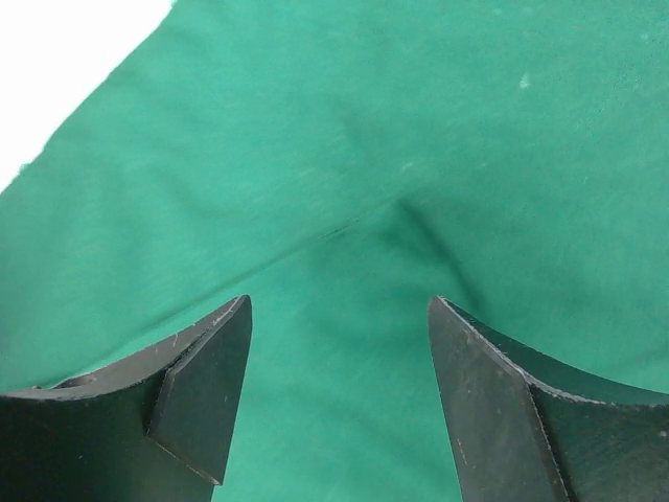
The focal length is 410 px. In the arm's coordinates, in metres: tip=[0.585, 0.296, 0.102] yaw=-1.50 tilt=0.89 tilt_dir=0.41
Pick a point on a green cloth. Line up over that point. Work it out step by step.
Green cloth: pixel (342, 161)
Where the gripper would land: (391, 285)
Error right in the picture ≈ -0.025 m
Error up in the picture ≈ 0.065 m
Picture right, in the arm's axes = (cos(yaw), sin(yaw)) = (cos(-1.50), sin(-1.50)) = (0.071, -0.997)
Picture up, in the arm's axes = (-sin(yaw), cos(yaw)) = (0.997, 0.071)
Move = error right × picture right + error up × picture up = -0.025 × (0.071, -0.997) + 0.065 × (0.997, 0.071) = (0.063, 0.030) m
New position = tip + move = (0.585, 0.296) + (0.063, 0.030) = (0.648, 0.326) m
Length of the move = √(0.063² + 0.030²) = 0.070 m
Lined up before the move (within 0.02 m)? 0.070 ≥ 0.02, so no
